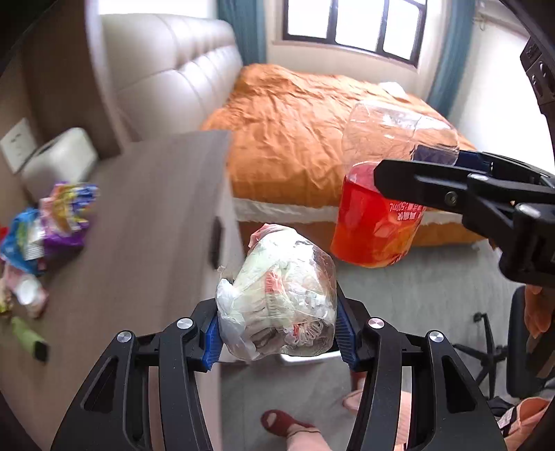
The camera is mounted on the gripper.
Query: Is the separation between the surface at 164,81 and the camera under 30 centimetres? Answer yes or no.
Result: No
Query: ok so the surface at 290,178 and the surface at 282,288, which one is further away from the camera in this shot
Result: The surface at 290,178
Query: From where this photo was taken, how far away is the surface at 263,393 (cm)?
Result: Around 69.4 centimetres
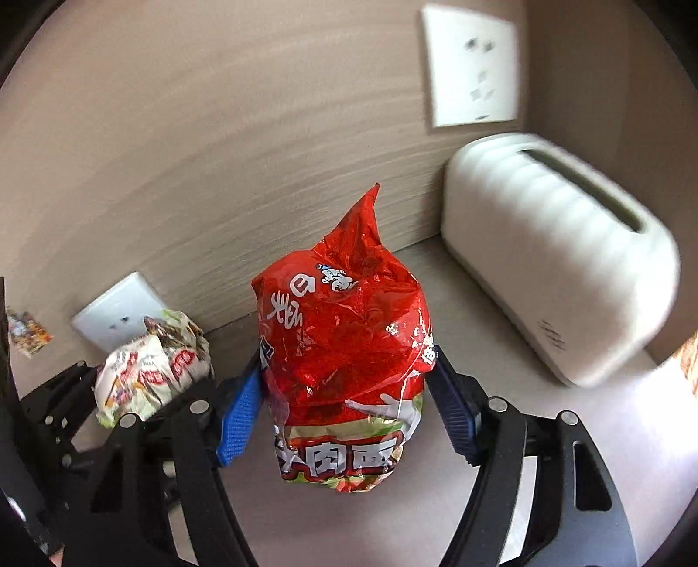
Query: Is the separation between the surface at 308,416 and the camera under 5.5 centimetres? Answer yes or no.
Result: No
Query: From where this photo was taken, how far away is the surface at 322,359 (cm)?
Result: Around 8.4 centimetres
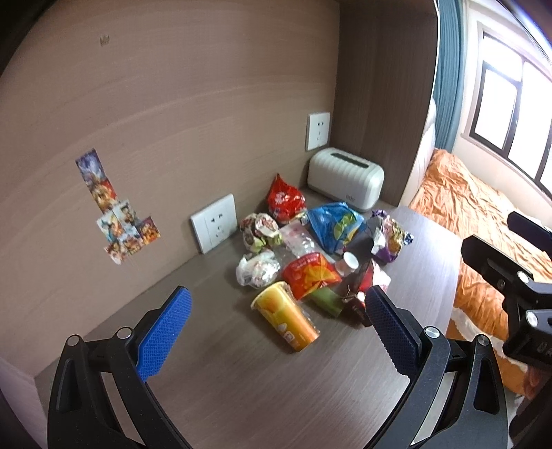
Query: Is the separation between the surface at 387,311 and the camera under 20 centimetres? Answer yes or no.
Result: Yes
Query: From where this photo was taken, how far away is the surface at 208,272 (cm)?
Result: Around 34.3 centimetres
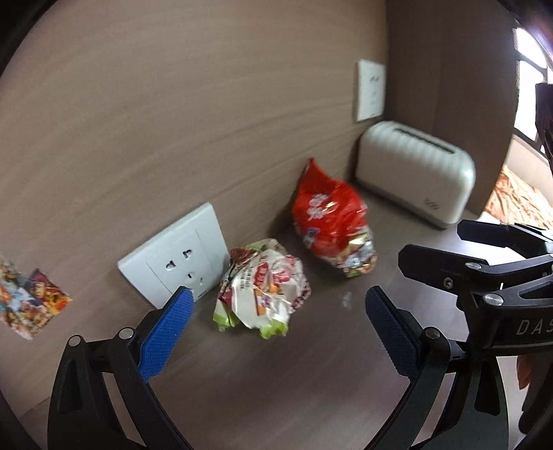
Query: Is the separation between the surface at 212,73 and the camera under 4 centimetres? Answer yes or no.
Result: No
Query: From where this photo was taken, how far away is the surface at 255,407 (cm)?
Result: Around 12.0 centimetres
